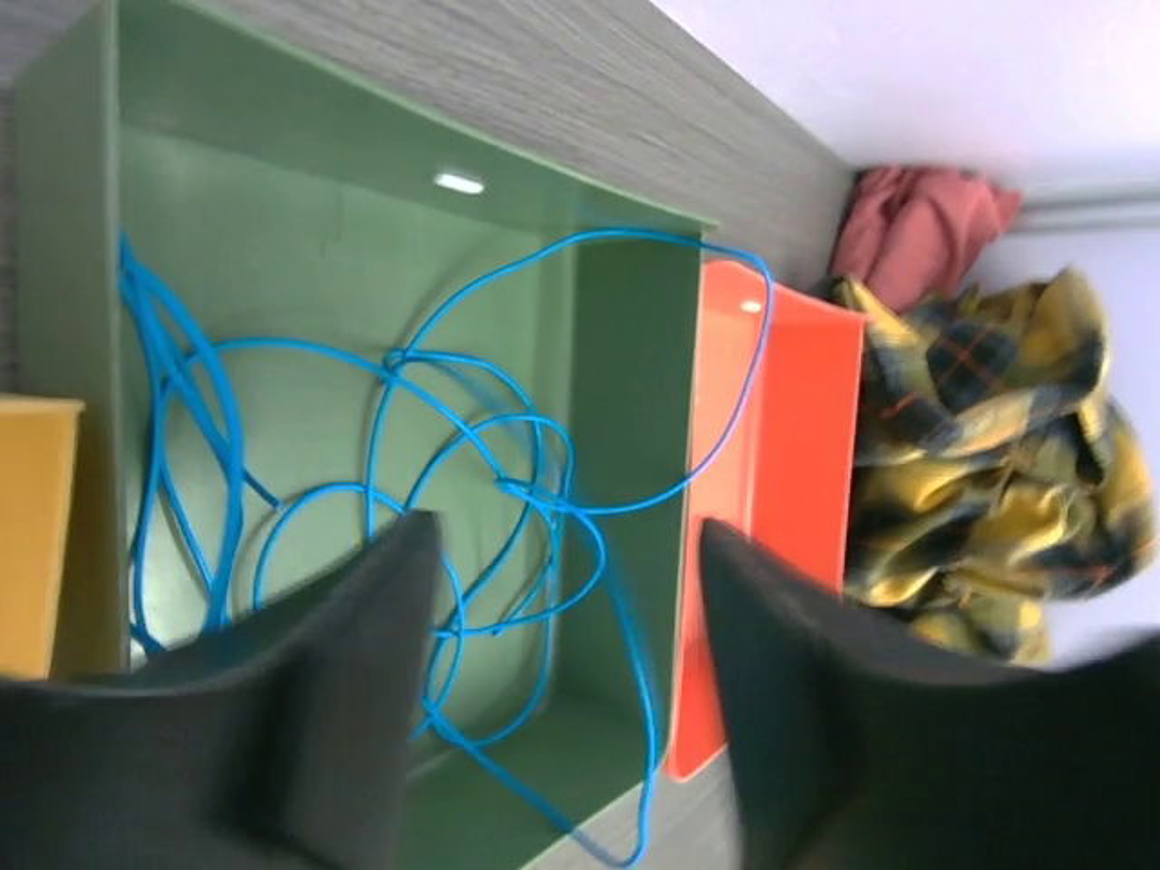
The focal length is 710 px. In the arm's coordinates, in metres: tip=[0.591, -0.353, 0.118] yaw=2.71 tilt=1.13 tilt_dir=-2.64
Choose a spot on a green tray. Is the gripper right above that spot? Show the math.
Green tray: pixel (263, 176)
Going straight down, the gripper lands at: (320, 490)
Offset right in the picture ~ -0.018 m
Offset up in the picture ~ 0.083 m
Picture right, in the arm's axes = (cos(yaw), sin(yaw)) = (cos(2.71), sin(2.71)) = (-0.908, 0.418)
Picture up, in the arm's axes = (-sin(yaw), cos(yaw)) = (-0.418, -0.908)
Move = offset right * picture right + offset up * picture up = -0.018 * (-0.908, 0.418) + 0.083 * (-0.418, -0.908) = (-0.018, -0.083) m
Goal = tip + move = (0.591, -0.353) + (-0.018, -0.083) = (0.573, -0.436) m
Length of the move = sqrt((-0.018)**2 + (-0.083)**2) = 0.085 m
Lined up (within 0.02 m)? 0.085 >= 0.02, so no
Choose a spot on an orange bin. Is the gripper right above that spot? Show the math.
Orange bin: pixel (780, 479)
Going straight down, the gripper lands at: (320, 490)
Offset right in the picture ~ 0.283 m
Offset up in the picture ~ -0.022 m
Picture right, in the arm's axes = (cos(yaw), sin(yaw)) = (cos(2.71), sin(2.71)) = (-0.908, 0.418)
Picture up, in the arm's axes = (-sin(yaw), cos(yaw)) = (-0.418, -0.908)
Move = offset right * picture right + offset up * picture up = 0.283 * (-0.908, 0.418) + (-0.022) * (-0.418, -0.908) = (-0.248, 0.138) m
Goal = tip + move = (0.591, -0.353) + (-0.248, 0.138) = (0.343, -0.215) m
Length of the move = sqrt((-0.248)**2 + 0.138**2) = 0.284 m
Lined up (within 0.02 m)? 0.284 >= 0.02, so no
